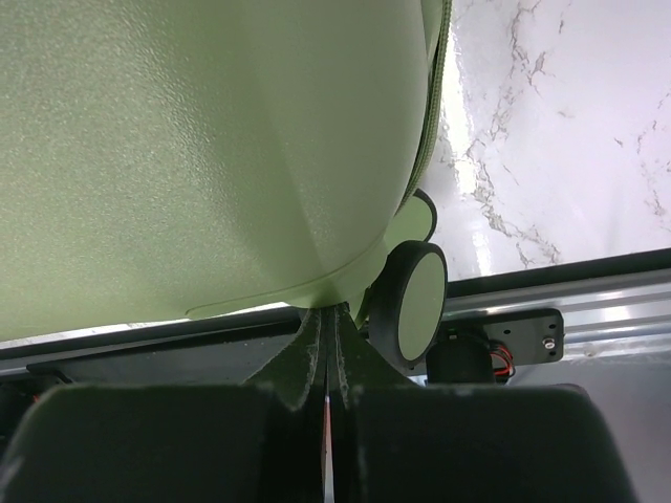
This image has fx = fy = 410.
What's the distance from my viewpoint to the point at <499, 81>?
A. 264 mm
B. 412 mm
A.

What's the distance from my viewpoint to the point at <522, 311>?
A. 179 mm
B. 384 mm
C. 83 mm
B.

What's the distance from my viewpoint to the point at <129, 150>?
A. 47 mm
B. 85 mm
B.

What's the distance from my viewpoint to the point at <47, 74>?
A. 130 mm
B. 75 mm
B.

What's the distance from my viewpoint to the point at <524, 33>?
A. 246 mm
B. 112 mm
A.

What's the distance from my viewpoint to the point at <590, 23>?
A. 239 mm
B. 1249 mm
C. 415 mm
D. 720 mm
A.

Say how far the point at <524, 33> is from the point at <590, 23>.
A. 36 mm
B. 21 mm
A.

Find the distance between the point at <631, 369> and the camera.
A. 47 mm
B. 416 mm
C. 200 mm
D. 97 mm
B.

